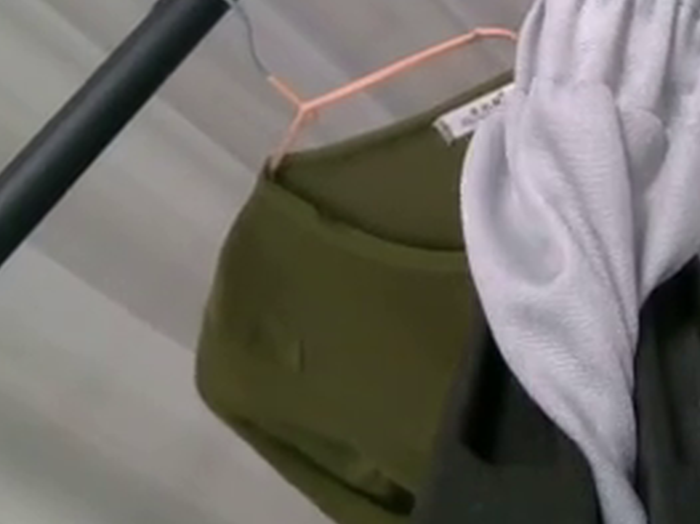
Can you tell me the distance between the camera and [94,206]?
3.147ft

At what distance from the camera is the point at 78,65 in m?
0.951

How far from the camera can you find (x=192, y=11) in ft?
1.371

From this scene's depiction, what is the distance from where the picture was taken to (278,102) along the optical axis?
104.2cm

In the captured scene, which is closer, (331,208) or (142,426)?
(331,208)

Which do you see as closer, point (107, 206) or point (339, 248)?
point (339, 248)

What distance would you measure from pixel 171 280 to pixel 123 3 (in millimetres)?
304

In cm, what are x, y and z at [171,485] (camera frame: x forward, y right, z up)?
(99.6, -18.6, -24.2)

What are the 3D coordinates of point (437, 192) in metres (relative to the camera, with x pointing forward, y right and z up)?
(0.462, 0.048, 0.037)

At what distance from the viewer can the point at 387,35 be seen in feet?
3.620

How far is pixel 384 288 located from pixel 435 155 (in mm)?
89

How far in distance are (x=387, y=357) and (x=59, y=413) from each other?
530mm

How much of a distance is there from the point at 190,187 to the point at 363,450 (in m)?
0.497

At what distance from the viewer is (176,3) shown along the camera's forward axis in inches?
16.44

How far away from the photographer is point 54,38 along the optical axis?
947 mm

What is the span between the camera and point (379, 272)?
493mm

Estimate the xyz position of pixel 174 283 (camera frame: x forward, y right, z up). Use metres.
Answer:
(0.996, -0.185, -0.023)

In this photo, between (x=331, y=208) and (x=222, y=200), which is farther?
(x=222, y=200)

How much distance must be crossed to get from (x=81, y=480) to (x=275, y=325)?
0.520 metres

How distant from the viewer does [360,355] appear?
1.758 ft

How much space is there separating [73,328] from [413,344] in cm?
53.4
